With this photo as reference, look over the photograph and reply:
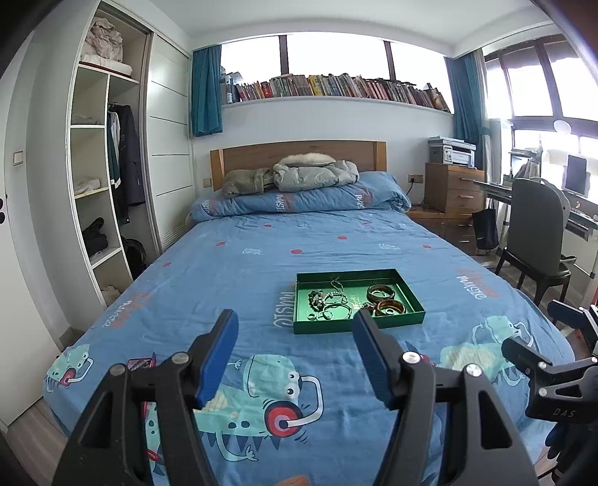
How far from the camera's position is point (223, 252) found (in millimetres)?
930

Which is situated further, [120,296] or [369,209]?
[369,209]

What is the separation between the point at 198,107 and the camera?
1640mm

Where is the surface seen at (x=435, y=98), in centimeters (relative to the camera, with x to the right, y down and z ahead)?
(139.6, -154.0, 159.9)

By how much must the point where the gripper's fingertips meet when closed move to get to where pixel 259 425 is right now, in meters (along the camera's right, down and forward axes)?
(-0.058, 0.238, 0.152)

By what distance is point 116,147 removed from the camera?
1.02 meters

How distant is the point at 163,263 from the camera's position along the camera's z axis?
897 mm

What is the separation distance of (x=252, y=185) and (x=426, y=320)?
133.5 centimetres

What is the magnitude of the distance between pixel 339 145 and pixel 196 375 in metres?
2.03

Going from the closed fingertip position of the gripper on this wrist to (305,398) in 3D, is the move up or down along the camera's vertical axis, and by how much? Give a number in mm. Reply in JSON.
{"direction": "down", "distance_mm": 211}

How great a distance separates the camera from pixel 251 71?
1.73 m

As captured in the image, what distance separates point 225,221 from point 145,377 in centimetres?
144.3

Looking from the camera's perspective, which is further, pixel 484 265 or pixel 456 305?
pixel 484 265

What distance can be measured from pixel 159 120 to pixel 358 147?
1.66 m

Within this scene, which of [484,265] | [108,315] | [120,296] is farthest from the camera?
[484,265]

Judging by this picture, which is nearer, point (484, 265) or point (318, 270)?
point (318, 270)

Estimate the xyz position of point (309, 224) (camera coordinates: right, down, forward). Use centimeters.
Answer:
(7.1, -14.6, 122.9)

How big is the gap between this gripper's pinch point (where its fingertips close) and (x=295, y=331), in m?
0.36

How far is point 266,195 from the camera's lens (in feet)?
4.96

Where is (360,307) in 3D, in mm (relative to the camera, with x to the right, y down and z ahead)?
(159, 137, 538)

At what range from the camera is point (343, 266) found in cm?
76.4

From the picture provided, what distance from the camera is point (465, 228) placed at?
169.0 cm

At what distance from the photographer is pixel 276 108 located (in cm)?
174.3

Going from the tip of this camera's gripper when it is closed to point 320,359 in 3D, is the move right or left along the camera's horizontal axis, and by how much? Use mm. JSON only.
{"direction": "right", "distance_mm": 47}

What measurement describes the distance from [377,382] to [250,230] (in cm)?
117.3

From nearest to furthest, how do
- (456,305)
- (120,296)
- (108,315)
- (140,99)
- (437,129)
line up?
(456,305), (108,315), (120,296), (140,99), (437,129)

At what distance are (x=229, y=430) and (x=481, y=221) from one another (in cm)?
213.0
